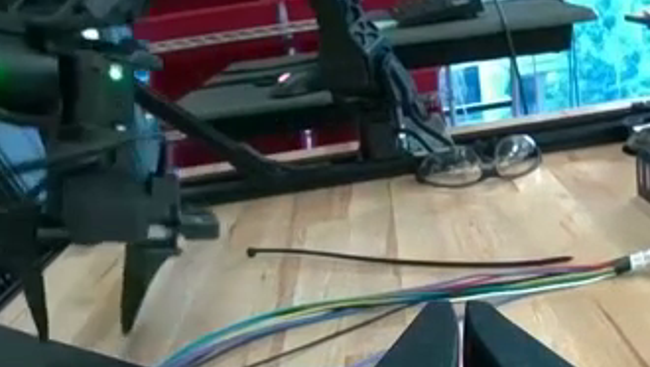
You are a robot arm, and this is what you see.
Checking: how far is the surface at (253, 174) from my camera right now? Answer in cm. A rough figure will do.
approximately 76 centimetres
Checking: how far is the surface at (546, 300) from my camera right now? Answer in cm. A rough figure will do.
approximately 42 centimetres
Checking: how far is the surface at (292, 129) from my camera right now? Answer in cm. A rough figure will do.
approximately 108 centimetres
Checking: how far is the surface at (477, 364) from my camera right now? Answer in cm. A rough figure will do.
approximately 8 centimetres
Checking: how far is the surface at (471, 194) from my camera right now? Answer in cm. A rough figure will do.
approximately 64 centimetres
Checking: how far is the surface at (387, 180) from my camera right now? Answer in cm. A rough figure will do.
approximately 72 centimetres
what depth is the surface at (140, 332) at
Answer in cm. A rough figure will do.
approximately 50 centimetres
